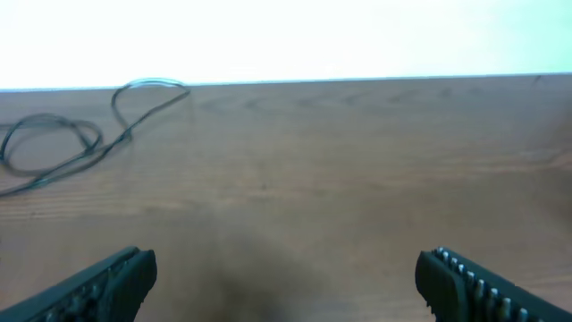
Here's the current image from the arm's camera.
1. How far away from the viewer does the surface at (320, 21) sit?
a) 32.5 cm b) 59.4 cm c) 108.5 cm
b) 59.4 cm
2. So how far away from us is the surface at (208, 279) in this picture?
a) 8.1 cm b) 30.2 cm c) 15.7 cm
b) 30.2 cm
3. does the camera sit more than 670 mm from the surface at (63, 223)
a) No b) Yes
a) No
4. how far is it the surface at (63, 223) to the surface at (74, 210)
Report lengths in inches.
0.8 in
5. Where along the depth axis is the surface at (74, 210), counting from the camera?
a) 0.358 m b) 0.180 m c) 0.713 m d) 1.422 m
a) 0.358 m
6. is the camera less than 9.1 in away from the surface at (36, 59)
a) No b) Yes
a) No
